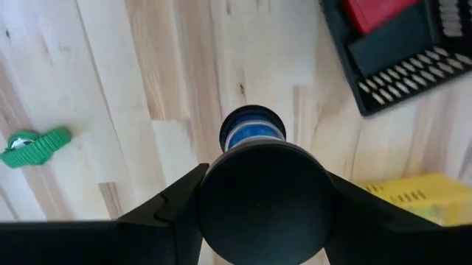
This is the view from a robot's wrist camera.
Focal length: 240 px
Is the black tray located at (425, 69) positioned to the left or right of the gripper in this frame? Right.
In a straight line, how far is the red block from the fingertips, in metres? 0.183 m.
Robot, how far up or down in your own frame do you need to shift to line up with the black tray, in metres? 0.035 m up.
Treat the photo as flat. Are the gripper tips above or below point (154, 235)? Above.
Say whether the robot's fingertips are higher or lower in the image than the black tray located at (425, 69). Lower.
